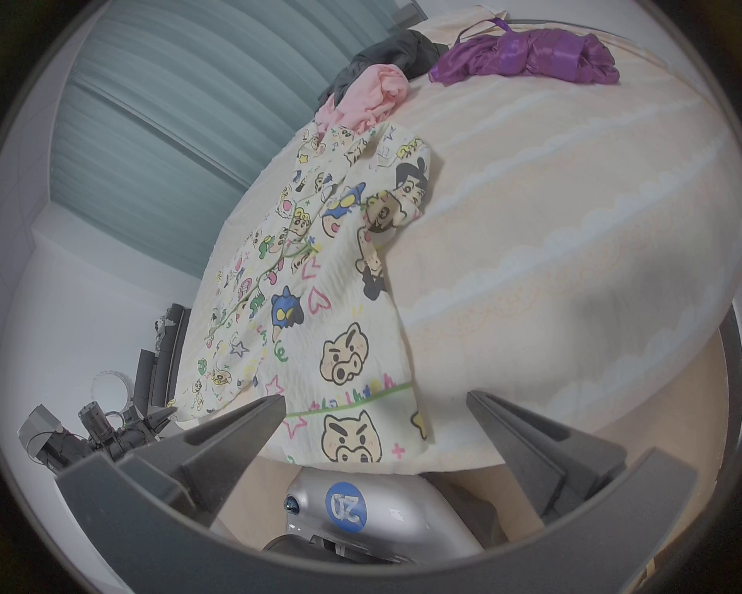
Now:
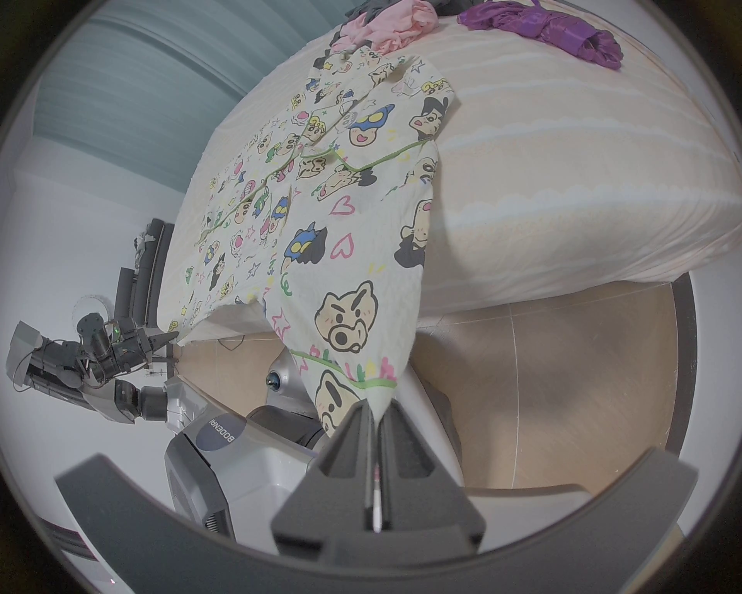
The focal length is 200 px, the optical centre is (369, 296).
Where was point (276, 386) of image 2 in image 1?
[295, 511]
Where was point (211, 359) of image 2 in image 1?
hidden
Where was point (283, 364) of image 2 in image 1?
[299, 487]
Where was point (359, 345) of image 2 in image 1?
moved
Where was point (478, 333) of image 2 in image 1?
hidden
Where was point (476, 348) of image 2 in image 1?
hidden
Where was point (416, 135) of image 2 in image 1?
moved
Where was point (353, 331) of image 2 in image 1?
moved
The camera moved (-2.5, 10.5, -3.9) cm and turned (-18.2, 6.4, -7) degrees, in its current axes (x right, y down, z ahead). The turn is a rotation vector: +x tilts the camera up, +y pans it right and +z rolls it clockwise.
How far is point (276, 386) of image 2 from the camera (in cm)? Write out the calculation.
In image 1: (295, 511)
Lens distortion: too large to triangulate
Depth ≈ 42.1 cm
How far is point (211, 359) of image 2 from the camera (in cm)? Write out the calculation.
In image 1: hidden, so can't triangulate
Depth ≈ 114.1 cm
